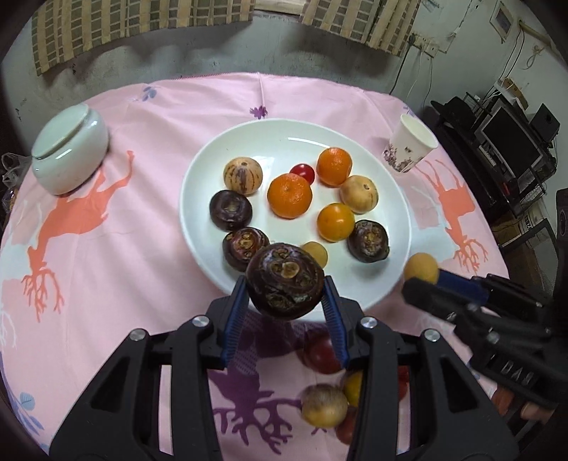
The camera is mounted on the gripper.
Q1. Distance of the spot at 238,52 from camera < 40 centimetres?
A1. No

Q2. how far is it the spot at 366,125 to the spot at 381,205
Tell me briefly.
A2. Best guess: 19.5 centimetres.

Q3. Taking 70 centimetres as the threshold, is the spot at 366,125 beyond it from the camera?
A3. No

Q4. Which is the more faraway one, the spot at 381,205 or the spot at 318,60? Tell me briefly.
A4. It's the spot at 318,60.

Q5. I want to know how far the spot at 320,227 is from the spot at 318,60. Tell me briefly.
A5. Around 89.9 centimetres, point to point.

